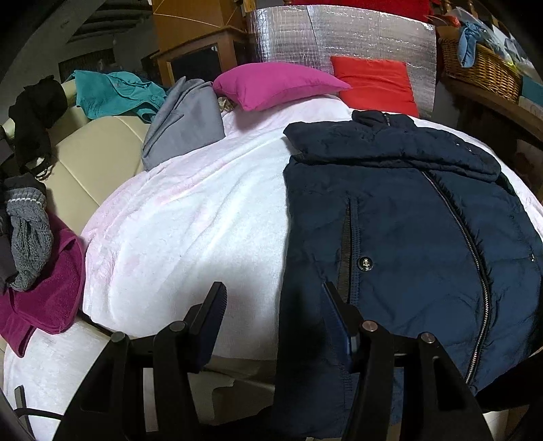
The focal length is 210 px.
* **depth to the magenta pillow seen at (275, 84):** 48.4cm
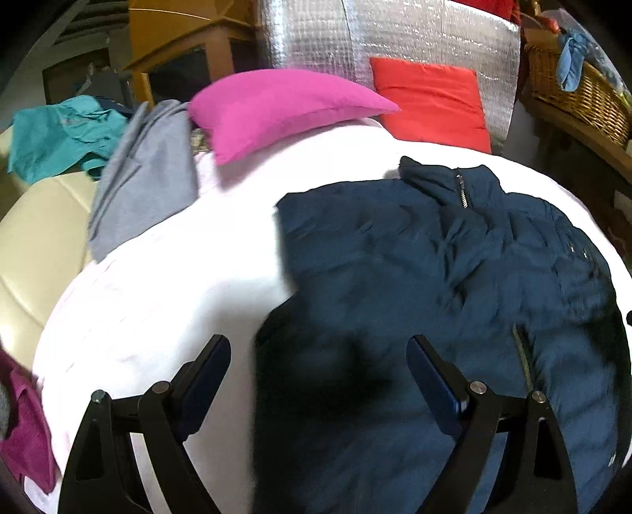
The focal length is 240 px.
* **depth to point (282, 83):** 34.9cm
